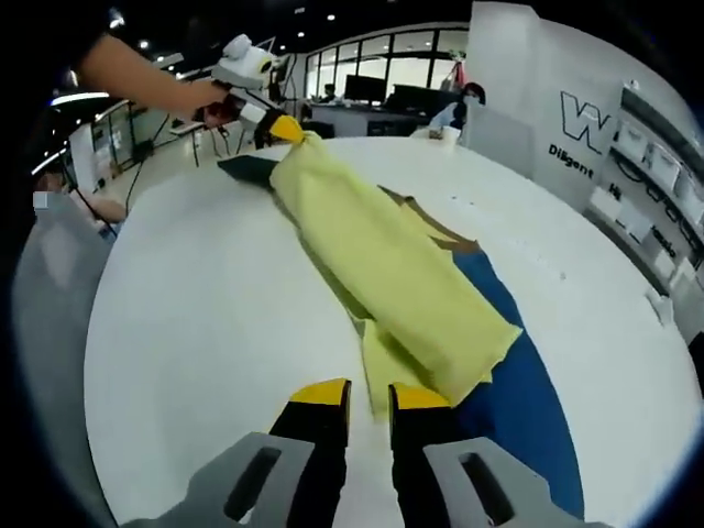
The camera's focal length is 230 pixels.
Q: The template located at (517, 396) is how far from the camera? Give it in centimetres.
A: Approximately 13.2cm.
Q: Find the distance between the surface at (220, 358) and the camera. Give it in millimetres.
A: Approximately 138mm.
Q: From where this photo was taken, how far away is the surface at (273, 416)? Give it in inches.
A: Approximately 4.6in.
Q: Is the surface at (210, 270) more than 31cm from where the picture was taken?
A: No.
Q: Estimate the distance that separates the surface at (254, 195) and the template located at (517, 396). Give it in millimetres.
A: Approximately 406mm.
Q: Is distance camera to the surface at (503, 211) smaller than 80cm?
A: Yes.
